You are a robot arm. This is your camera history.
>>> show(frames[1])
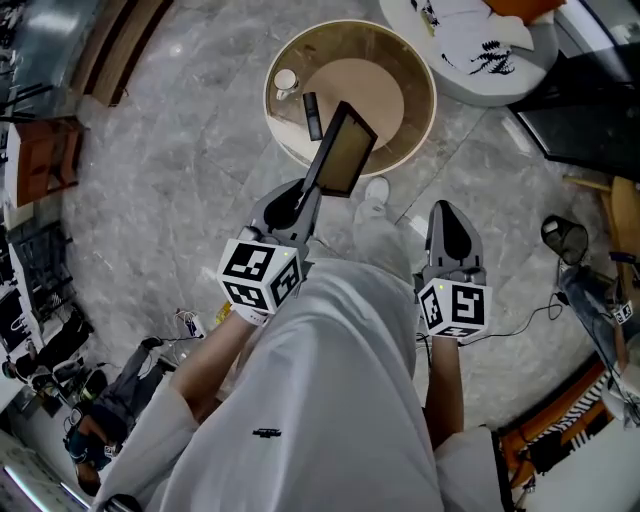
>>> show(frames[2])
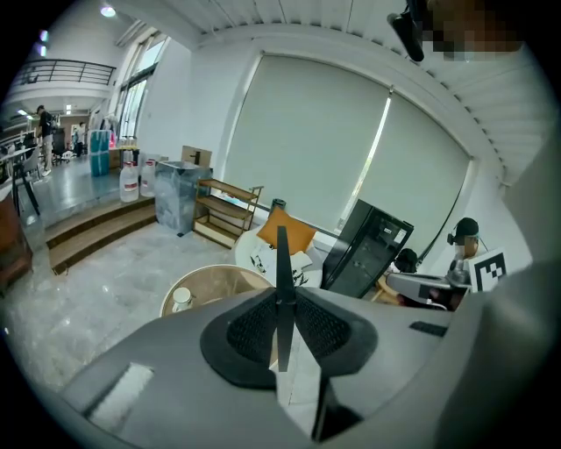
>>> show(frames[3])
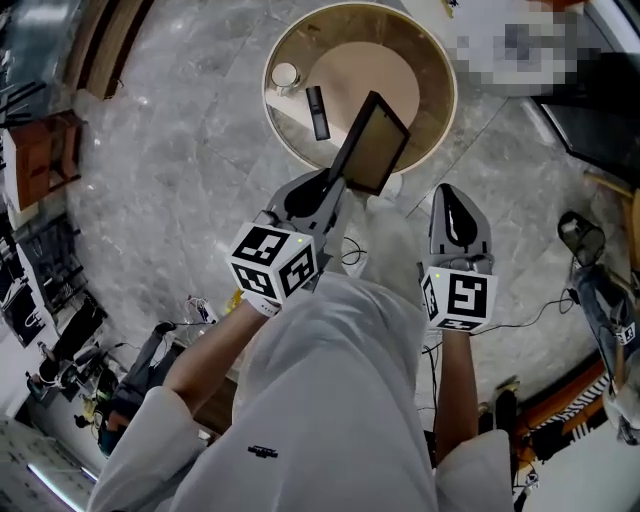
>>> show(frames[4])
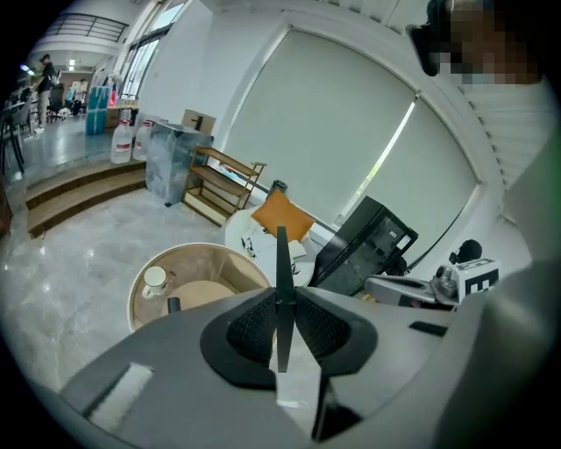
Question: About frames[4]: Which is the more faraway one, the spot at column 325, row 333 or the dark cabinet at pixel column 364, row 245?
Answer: The dark cabinet at pixel column 364, row 245.

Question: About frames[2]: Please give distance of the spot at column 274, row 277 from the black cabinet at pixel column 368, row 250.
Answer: Approx. 0.79 metres.

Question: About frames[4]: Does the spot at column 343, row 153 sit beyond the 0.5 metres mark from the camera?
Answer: Yes.

